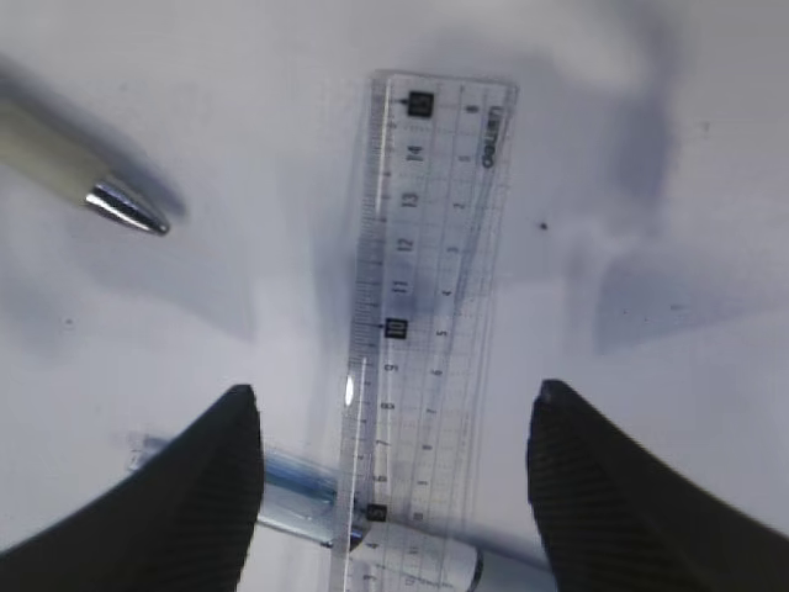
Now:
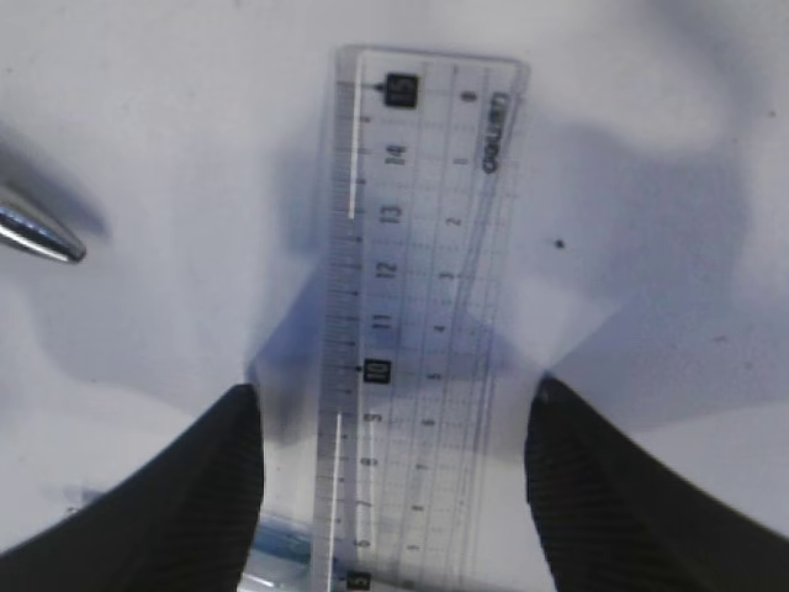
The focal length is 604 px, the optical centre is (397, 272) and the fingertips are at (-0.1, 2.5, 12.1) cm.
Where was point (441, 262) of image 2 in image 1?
[449, 238]
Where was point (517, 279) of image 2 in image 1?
[509, 253]
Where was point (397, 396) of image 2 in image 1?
[411, 349]
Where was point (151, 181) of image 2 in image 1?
[223, 173]
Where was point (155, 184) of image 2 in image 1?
[227, 175]
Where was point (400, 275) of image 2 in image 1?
[415, 249]
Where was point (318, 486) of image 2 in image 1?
[344, 426]
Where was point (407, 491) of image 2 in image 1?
[418, 433]
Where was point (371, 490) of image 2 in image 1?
[389, 431]
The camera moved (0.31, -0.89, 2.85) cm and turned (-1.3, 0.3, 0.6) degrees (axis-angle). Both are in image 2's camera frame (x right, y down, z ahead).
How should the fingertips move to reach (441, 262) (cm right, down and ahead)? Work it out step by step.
Match in image 1: (449, 238)
Lens distortion: small
Corrected for the turn = (449, 238) rotated by (1.3, -0.3, -0.6) degrees = (445, 224)
Parallax in y = 224 - 262 = -38 px
Pixels from centre = 224 - 272 = -48 px
Depth = (focal length * move down - pixels from centre * move ahead) / parallax = (604 * (-0.89) - (-48) * 2.85) / (-38) = (-537.56 - (-136.8)) / (-38) = -400.76 / (-38) = 10.5 cm
Right of the camera = (x - centre x) * depth / focal length = (441 - 397) * 10.5 / 604 = 0.8 cm
Down from the camera = (y - centre y) * depth / focal length = (262 - 272) * 10.5 / 604 = -0.2 cm
From the fingertips = (right, down, depth) - fingertips = (0.8, -0.2, 10.5) - (-0.1, 2.5, 12.1) = (0.9, -2.7, -1.6) cm
If I closed now, would that point be between the fingertips? no
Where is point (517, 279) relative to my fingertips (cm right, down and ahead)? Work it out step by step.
Match in image 1: (509, 253)
Lens distortion: small
Corrected for the turn = (509, 253) rotated by (1.3, -0.3, -0.6) degrees = (506, 238)
Parallax in y = 238 - 279 = -41 px
Pixels from centre = 238 - 272 = -34 px
Depth = (focal length * move down - pixels from centre * move ahead) / parallax = (604 * (-0.89) - (-34) * 2.85) / (-41) = (-537.56 - (-96.9)) / (-41) = -440.66 / (-41) = 10.7 cm
Right of the camera = (x - centre x) * depth / focal length = (517 - 397) * 10.7 / 604 = 2.1 cm
Down from the camera = (y - centre y) * depth / focal length = (279 - 272) * 10.7 / 604 = 0.1 cm
From the fingertips = (right, down, depth) - fingertips = (2.1, 0.1, 10.7) - (-0.1, 2.5, 12.1) = (2.2, -2.4, -1.4) cm
If I closed now, would that point be between the fingertips? no
